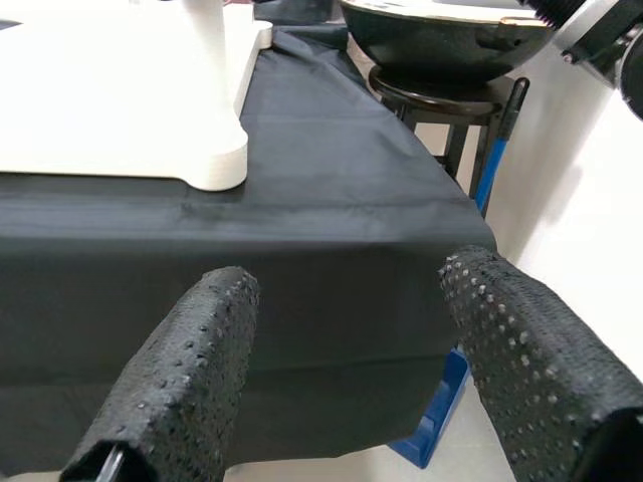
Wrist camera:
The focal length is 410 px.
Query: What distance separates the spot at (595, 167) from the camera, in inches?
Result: approximately 25.8in
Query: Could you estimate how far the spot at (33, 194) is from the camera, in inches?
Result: approximately 12.4in
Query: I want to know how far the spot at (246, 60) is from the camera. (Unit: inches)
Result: approximately 22.2in
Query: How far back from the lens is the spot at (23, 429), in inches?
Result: approximately 16.4in
